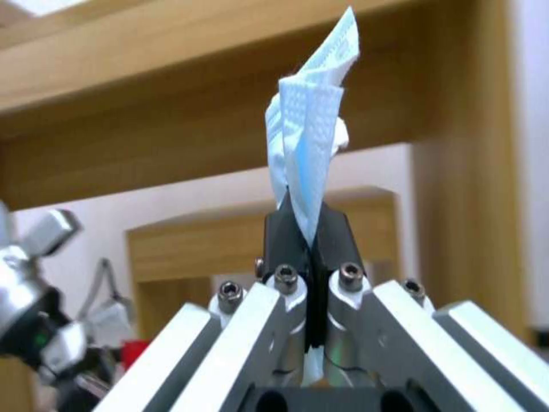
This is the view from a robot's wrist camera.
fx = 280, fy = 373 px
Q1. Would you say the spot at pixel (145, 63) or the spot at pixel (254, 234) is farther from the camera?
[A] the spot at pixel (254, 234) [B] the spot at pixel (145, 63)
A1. [A] the spot at pixel (254, 234)

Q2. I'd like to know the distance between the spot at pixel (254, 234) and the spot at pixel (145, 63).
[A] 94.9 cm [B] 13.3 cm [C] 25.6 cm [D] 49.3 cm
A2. [C] 25.6 cm

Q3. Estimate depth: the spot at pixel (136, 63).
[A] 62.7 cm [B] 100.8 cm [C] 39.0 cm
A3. [C] 39.0 cm

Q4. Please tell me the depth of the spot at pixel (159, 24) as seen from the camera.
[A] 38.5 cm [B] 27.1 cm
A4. [A] 38.5 cm

